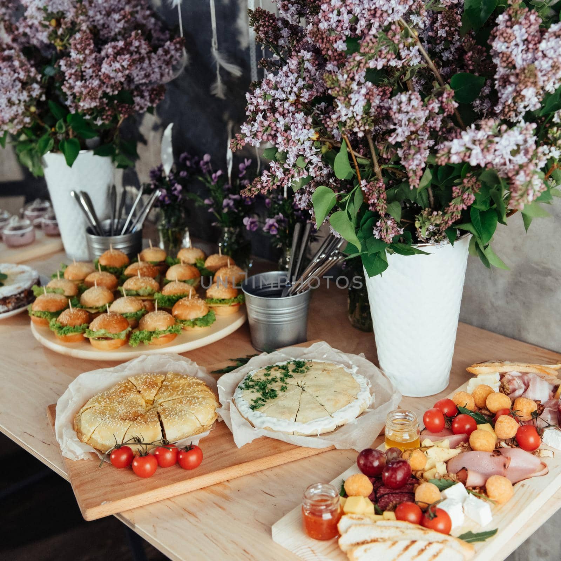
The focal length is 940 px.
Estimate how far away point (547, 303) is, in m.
1.628
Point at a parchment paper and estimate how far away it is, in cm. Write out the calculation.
Location: (340, 435)
Opposite edges: (218, 398), (399, 401)
Size in the image = sqrt((399 - 218)**2 + (401 - 398)**2) = 181 px
Actual size ~ 28.7 cm
Distance from the camera = focal length * actual size / size in the image = 940 * 28.7 / 181 = 149.0 cm
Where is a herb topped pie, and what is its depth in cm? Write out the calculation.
Location: (302, 397)
Opposite edges: (233, 399), (370, 395)
Size in the image = sqrt((370 - 233)**2 + (399 - 395)**2) = 137 px
Actual size ~ 21.8 cm
Distance from the camera = focal length * actual size / size in the image = 940 * 21.8 / 137 = 149.6 cm
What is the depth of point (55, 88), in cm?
204.1
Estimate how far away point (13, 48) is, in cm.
198.8
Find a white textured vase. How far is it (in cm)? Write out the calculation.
Location: (418, 316)
Opposite edges: (406, 395), (430, 244)
Size in the image = sqrt((430 - 406)**2 + (395 - 244)**2) = 153 px
Actual size ~ 24.2 cm
Distance from the camera = focal length * actual size / size in the image = 940 * 24.2 / 153 = 148.7 cm
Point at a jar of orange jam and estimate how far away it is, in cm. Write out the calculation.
Location: (321, 511)
Opposite edges: (321, 483), (321, 539)
Size in the image = 539 - 483 = 56 px
Actual size ~ 7.4 cm
Distance from the camera = focal length * actual size / size in the image = 940 * 7.4 / 56 = 124.2 cm
